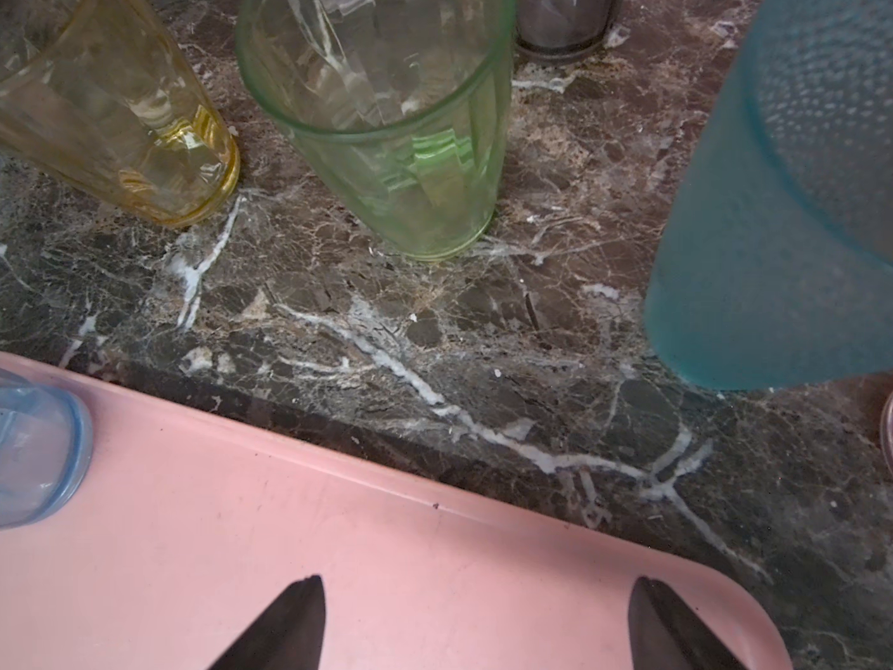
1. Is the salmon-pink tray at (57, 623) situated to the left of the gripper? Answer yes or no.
Yes
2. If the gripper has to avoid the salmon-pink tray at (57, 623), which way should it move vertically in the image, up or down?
Up
